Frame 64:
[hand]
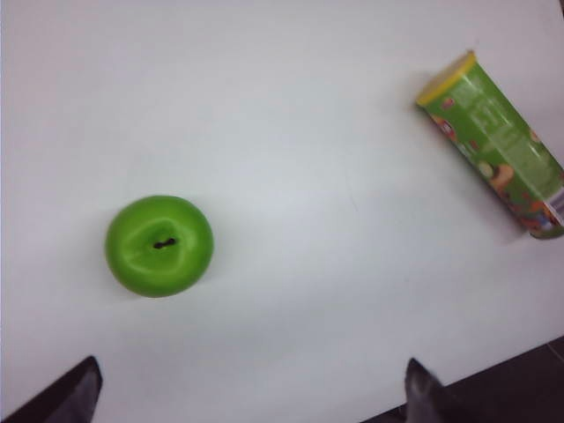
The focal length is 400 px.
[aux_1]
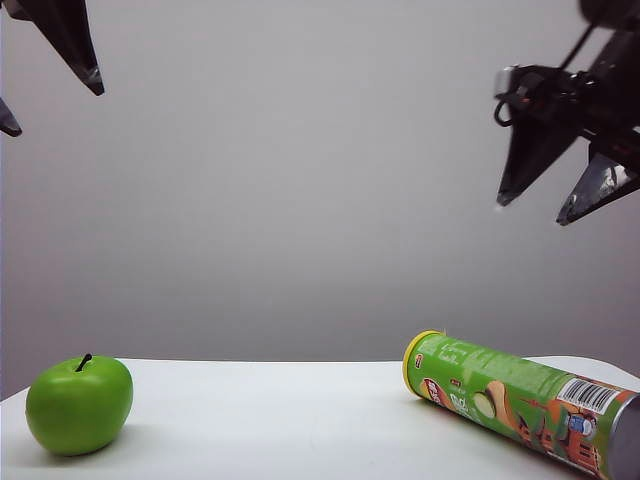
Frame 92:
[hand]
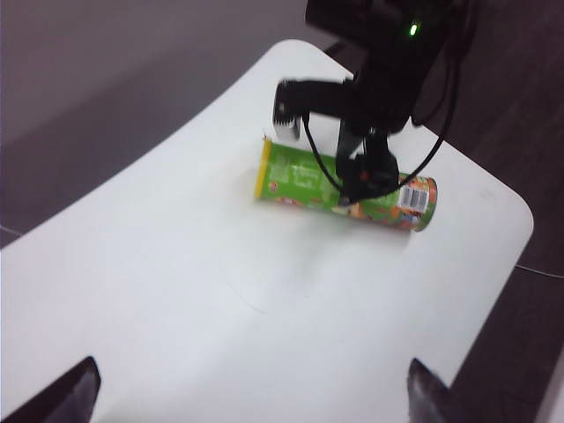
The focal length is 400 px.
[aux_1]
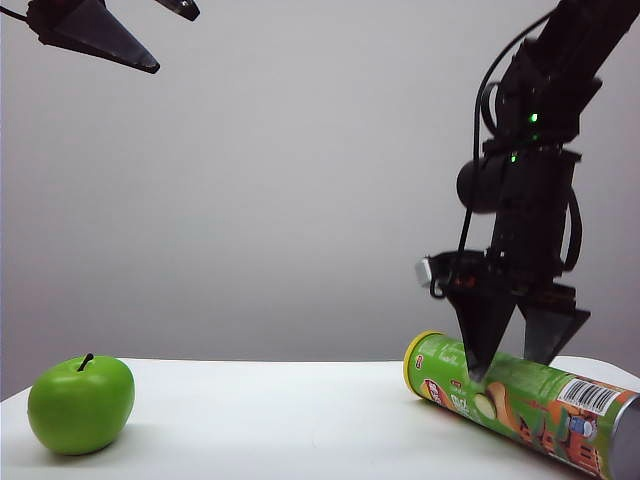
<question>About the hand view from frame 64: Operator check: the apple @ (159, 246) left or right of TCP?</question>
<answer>left</answer>
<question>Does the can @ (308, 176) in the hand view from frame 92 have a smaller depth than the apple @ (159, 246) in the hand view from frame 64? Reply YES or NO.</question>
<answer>NO</answer>
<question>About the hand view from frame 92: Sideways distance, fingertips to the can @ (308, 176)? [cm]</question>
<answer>right by 2.8 cm</answer>
